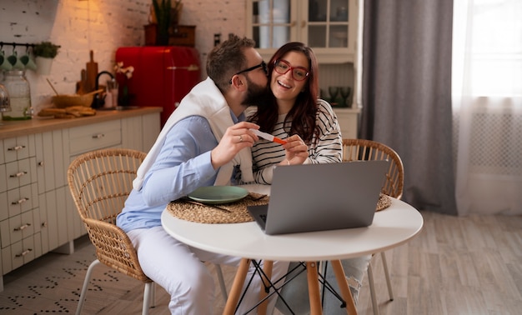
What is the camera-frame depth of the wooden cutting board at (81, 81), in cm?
410.2
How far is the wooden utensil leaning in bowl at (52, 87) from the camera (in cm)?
379.5
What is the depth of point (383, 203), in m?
1.884
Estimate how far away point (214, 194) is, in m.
1.914
